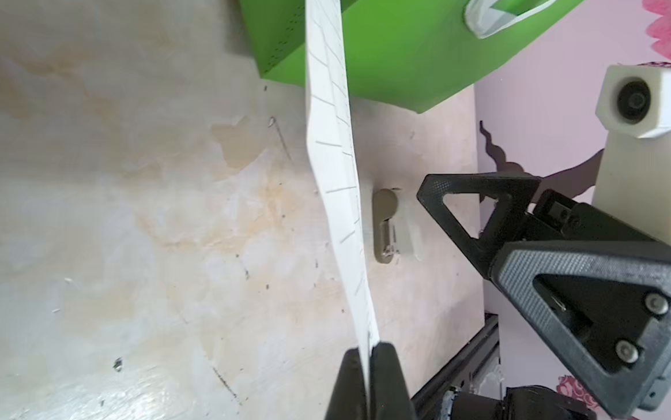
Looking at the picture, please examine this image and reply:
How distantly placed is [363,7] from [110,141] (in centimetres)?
12.7

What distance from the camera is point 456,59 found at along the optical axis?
281mm

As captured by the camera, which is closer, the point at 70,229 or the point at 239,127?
the point at 70,229

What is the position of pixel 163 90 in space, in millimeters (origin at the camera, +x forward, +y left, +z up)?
(194, 85, 57)

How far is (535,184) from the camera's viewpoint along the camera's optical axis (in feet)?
0.74

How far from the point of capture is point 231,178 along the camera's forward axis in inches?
9.08

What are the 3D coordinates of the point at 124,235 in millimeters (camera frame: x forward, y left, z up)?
(182, 93, -9)

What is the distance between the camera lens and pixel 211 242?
8.66 inches

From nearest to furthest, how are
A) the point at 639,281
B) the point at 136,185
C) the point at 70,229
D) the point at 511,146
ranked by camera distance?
the point at 639,281 → the point at 70,229 → the point at 136,185 → the point at 511,146

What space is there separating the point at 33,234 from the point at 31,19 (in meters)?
0.08

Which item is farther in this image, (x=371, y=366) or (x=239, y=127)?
(x=239, y=127)

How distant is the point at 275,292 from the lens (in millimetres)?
261

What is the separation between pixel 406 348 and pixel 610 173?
11.07 inches

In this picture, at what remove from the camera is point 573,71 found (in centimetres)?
68.9

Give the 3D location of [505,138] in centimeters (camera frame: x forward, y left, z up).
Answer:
(75.7, -35.0, 13.8)

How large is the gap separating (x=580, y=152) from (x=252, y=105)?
67.4 centimetres

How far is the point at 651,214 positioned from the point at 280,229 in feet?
0.68

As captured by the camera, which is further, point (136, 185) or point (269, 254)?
point (269, 254)

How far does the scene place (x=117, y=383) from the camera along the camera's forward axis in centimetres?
18.4

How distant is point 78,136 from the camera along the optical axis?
165mm

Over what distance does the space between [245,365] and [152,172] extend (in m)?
0.12

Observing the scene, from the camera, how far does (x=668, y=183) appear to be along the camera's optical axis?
17.0cm

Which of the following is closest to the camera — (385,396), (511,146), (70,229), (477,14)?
(385,396)
